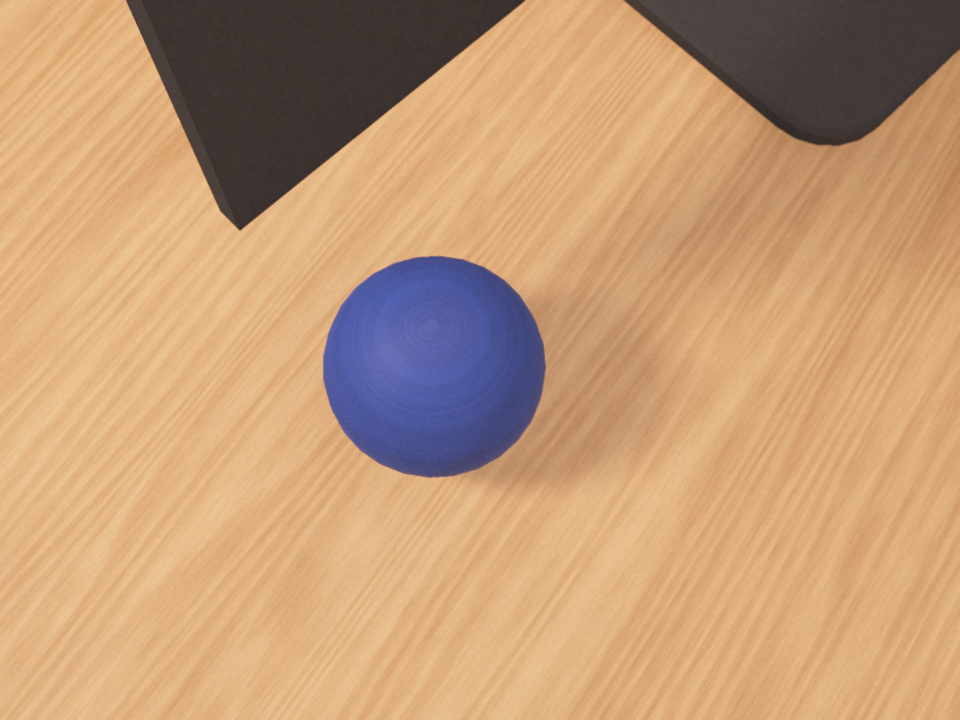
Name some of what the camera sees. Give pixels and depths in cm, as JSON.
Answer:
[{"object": "ball", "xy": [434, 366], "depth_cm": 29.5}]

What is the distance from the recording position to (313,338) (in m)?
0.367

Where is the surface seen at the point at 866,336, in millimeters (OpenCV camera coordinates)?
(131, -8, 370)

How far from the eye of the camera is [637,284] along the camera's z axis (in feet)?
1.232

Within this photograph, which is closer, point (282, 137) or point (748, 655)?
point (282, 137)

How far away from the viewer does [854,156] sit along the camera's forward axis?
0.394 metres

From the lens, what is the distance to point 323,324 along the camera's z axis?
36.9 cm

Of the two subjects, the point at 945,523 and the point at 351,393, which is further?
the point at 945,523

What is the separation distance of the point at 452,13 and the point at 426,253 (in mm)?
112

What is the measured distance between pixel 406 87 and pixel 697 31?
0.155 metres

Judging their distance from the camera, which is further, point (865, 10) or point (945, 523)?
point (865, 10)

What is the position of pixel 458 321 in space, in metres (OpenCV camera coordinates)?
(-0.006, -0.011, 0.299)

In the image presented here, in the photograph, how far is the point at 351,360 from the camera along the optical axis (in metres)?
0.304

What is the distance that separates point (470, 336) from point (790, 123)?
6.48 inches

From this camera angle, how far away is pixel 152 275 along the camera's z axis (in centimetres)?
37.4

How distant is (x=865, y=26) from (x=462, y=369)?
219mm

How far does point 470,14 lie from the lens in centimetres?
28.7

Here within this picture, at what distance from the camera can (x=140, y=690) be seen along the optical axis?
0.328 metres
